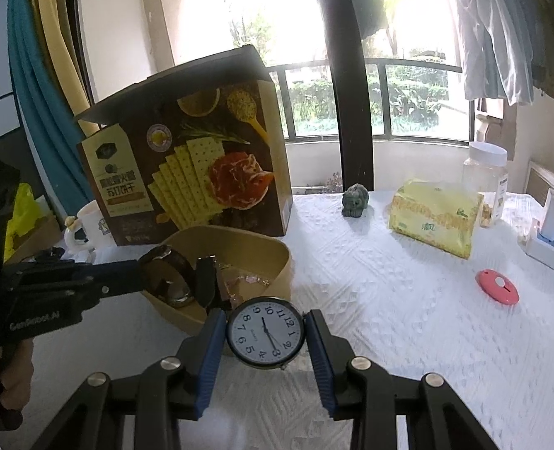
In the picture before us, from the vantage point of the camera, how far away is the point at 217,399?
0.532ft

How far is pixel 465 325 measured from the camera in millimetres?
171

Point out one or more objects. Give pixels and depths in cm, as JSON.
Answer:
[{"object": "white tablecloth", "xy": [405, 344], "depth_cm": 17.7}, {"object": "round white-faced watch", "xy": [266, 332], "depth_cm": 11.1}, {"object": "stone figurine", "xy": [357, 200], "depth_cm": 36.0}]

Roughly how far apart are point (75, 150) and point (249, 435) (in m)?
0.693

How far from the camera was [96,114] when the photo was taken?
0.999 ft

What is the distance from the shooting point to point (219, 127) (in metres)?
0.288

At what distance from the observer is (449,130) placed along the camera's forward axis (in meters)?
1.633

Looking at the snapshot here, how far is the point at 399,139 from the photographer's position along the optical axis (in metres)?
1.714

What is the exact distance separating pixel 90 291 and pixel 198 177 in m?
0.231

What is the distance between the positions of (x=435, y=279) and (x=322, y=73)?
1932 millimetres

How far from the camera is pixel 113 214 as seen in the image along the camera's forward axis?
379 millimetres

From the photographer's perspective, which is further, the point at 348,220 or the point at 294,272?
the point at 348,220

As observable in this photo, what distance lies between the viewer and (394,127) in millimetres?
1769

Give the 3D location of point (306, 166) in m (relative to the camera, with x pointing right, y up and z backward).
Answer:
(0.228, 0.450, -1.919)

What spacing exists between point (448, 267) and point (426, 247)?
0.146ft

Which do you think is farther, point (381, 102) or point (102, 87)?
point (381, 102)

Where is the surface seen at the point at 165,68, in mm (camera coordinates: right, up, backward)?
(-869, 1300, -1639)

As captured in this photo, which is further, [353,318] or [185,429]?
[353,318]
